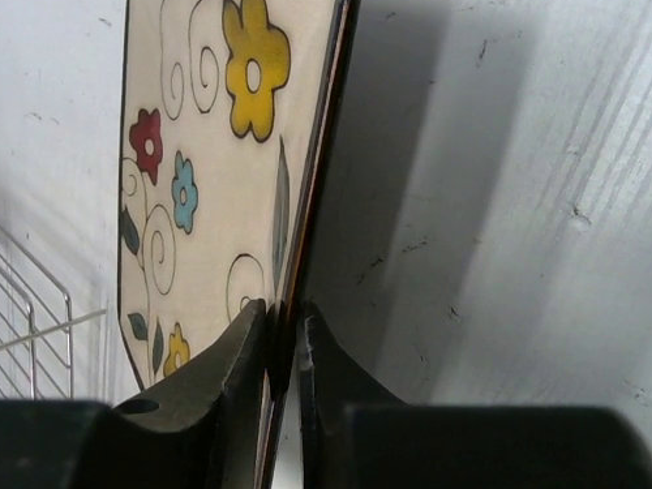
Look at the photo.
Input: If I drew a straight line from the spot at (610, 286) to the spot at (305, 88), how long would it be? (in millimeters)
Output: 98 mm
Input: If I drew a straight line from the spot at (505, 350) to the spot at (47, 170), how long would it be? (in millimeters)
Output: 368 mm
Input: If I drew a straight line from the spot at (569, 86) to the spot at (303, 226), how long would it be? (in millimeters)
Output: 82 mm
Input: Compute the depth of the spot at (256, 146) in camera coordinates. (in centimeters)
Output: 15.3 cm
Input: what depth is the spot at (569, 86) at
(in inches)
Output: 5.6 in
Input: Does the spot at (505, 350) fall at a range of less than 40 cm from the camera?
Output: yes
